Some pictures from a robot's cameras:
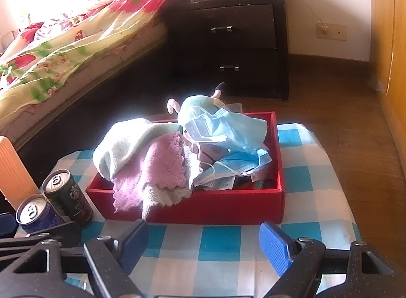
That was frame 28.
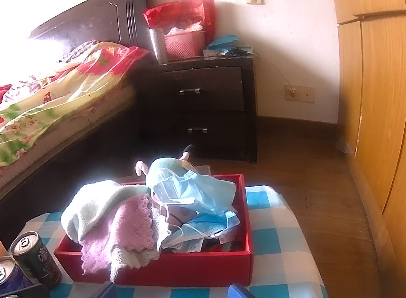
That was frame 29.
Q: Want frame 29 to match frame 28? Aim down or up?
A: down
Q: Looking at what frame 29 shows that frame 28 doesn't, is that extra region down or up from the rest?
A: up
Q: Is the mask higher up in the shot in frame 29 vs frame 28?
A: no
